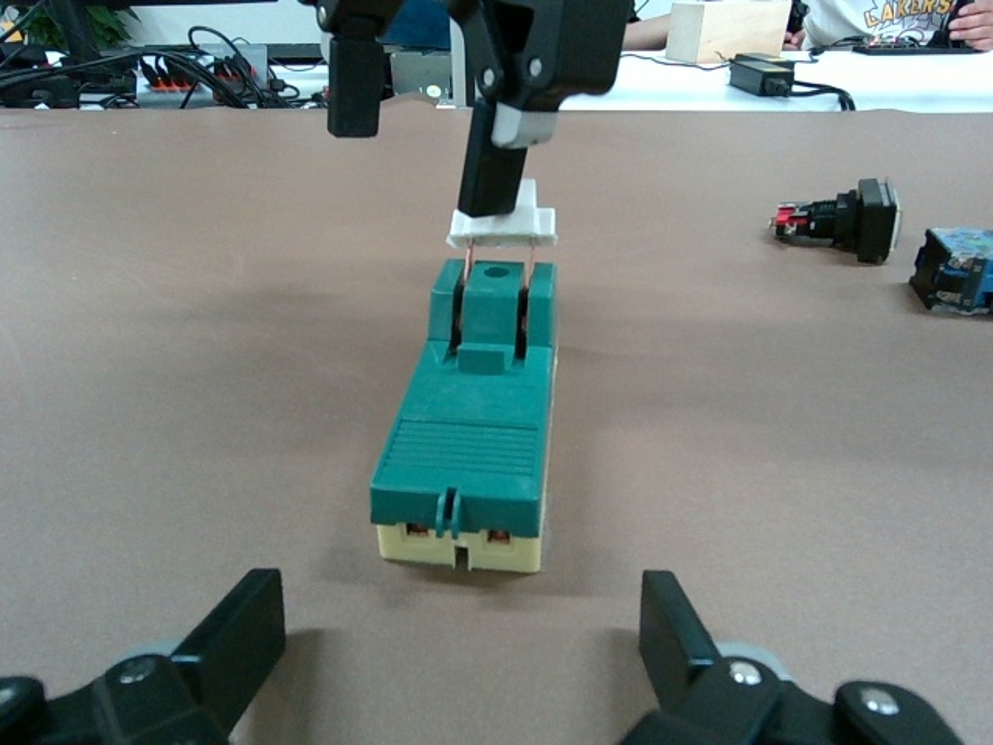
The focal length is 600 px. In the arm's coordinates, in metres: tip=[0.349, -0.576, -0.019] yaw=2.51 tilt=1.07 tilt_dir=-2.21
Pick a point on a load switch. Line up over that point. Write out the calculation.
Load switch: at (463, 443)
Spot straight below the gripper: (463, 606)
Offset right in the picture ≈ 0.001 m
Offset up in the picture ≈ 0.023 m
Picture right, in the arm's axes = (cos(yaw), sin(yaw)) = (cos(2.51), sin(2.51)) = (-0.807, 0.590)
Picture up, in the arm's axes = (-sin(yaw), cos(yaw)) = (-0.590, -0.807)
Move = offset right × picture right + offset up × picture up = 0.001 × (-0.807, 0.590) + 0.023 × (-0.590, -0.807) = (-0.014, -0.018) m
Goal = tip + move = (0.349, -0.576) + (-0.014, -0.018) = (0.335, -0.594) m
Length of the move = √((-0.014)² + (-0.018)²) = 0.023 m
Lined up already (within 0.02 m)? 0.023 ≥ 0.02, so no
